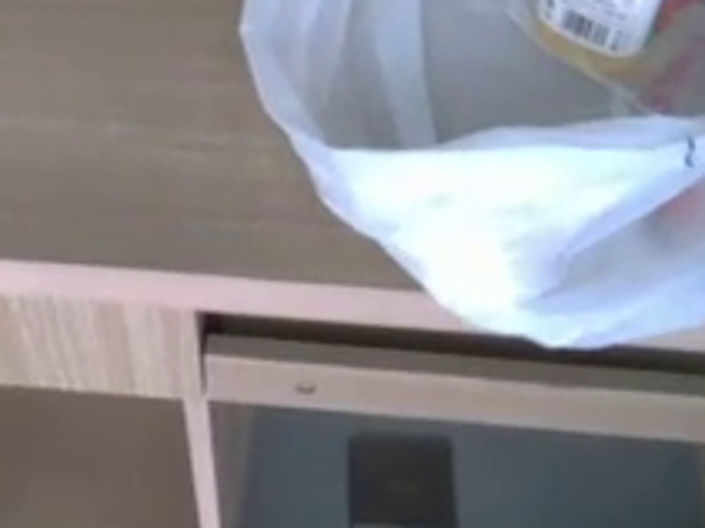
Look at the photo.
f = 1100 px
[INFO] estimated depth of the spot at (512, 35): 581 mm
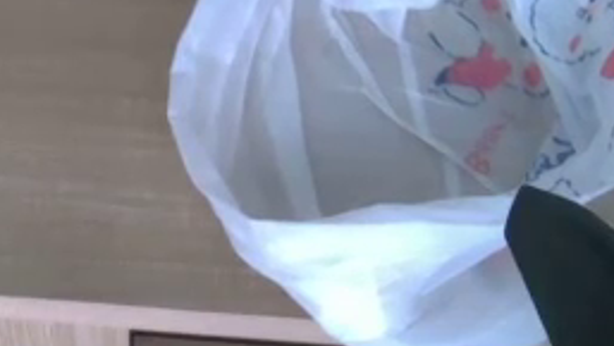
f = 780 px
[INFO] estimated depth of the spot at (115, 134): 507 mm
